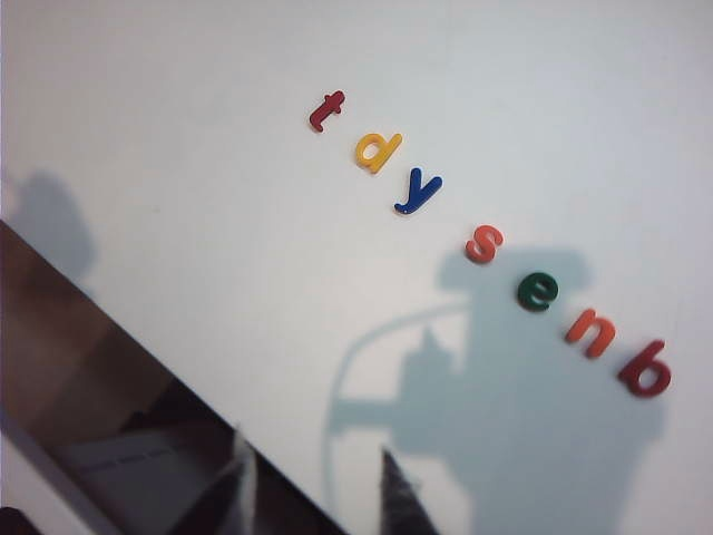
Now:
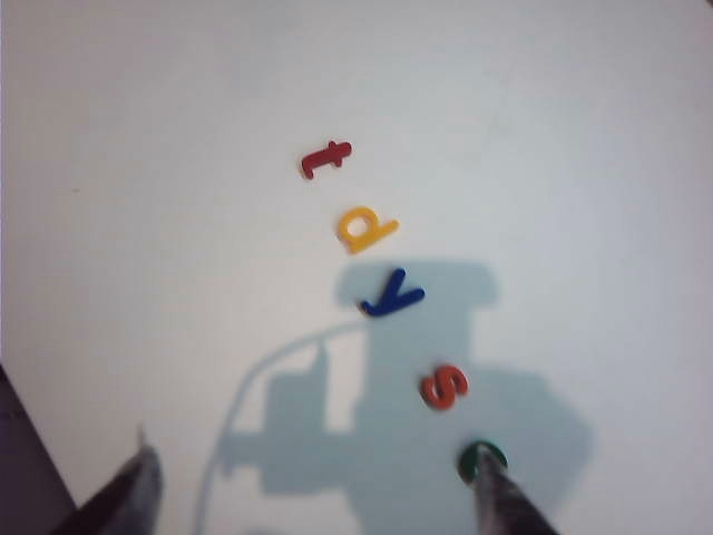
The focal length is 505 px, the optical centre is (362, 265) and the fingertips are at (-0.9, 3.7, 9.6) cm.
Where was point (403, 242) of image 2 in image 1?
[411, 149]
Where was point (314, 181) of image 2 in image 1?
[324, 131]
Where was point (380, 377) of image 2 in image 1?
[430, 257]
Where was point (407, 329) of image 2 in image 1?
[438, 212]
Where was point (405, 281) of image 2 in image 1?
[423, 176]
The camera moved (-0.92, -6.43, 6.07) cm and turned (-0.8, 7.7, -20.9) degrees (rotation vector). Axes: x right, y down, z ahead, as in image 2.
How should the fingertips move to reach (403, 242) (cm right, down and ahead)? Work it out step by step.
In image 1: (411, 149)
Lens distortion: small
With the camera's turn undone = (411, 149) rotated by (0.8, -7.7, 20.9) degrees = (384, 156)
Parallax in y = 156 - 242 = -86 px
Pixels from centre = 156 - 265 = -109 px
Depth = (focal length * move down - pixels from centre * move ahead) / parallax = (505 * (-6.43) - (-109) * 6.07) / (-86) = (-3247.15 - (-661.63)) / (-86) = -2585.52 / (-86) = 30.1 cm
Right of the camera = (x - centre x) * depth / focal length = (403 - 362) * 30.1 / 505 = 2.4 cm
Down from the camera = (y - centre y) * depth / focal length = (242 - 265) * 30.1 / 505 = -1.4 cm
From the fingertips = (right, down, depth) - fingertips = (2.4, -1.4, 30.1) - (-0.9, 3.7, 9.6) = (3.3, -5.1, 20.5) cm
Would the fingertips close on that exact spot? no
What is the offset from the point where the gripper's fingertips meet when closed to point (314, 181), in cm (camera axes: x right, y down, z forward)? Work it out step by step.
In image 1: (324, 131)
Lens distortion: small
With the camera's turn undone = (324, 131) rotated by (0.8, -7.7, 20.9) degrees = (309, 105)
Parallax in y = 105 - 181 = -76 px
Pixels from centre = 105 - 265 = -160 px
Depth = (focal length * move down - pixels from centre * move ahead) / parallax = (505 * (-6.43) - (-160) * 6.07) / (-76) = (-3247.15 - (-971.2)) / (-76) = -2275.95 / (-76) = 29.9 cm
Right of the camera = (x - centre x) * depth / focal length = (314 - 362) * 29.9 / 505 = -2.8 cm
Down from the camera = (y - centre y) * depth / focal length = (181 - 265) * 29.9 / 505 = -5.0 cm
From the fingertips = (right, down, depth) - fingertips = (-2.8, -5.0, 29.9) - (-0.9, 3.7, 9.6) = (-1.9, -8.7, 20.3) cm
Would the fingertips close on that exact spot? no
